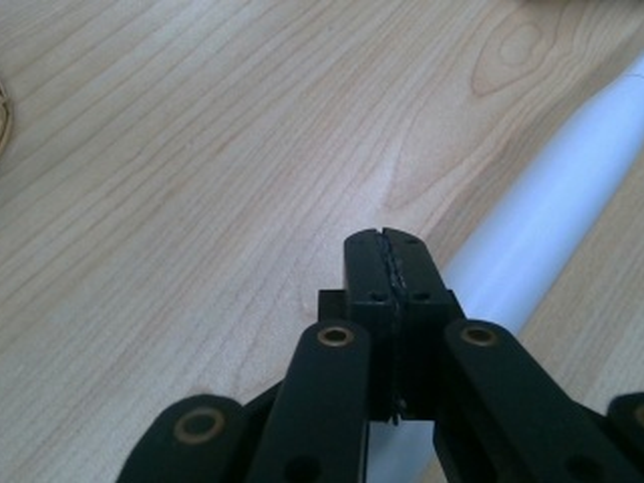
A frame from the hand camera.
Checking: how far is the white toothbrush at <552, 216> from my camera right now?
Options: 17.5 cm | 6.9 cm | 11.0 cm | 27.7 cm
11.0 cm
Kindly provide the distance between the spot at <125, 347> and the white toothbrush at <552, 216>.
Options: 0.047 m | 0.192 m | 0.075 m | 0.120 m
0.120 m
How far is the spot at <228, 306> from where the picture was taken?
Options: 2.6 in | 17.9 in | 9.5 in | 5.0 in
5.0 in
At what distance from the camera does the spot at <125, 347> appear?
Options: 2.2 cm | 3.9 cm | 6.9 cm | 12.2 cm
12.2 cm
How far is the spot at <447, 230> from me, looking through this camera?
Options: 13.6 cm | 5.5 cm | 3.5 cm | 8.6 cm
13.6 cm
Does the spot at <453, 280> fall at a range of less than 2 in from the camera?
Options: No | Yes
No
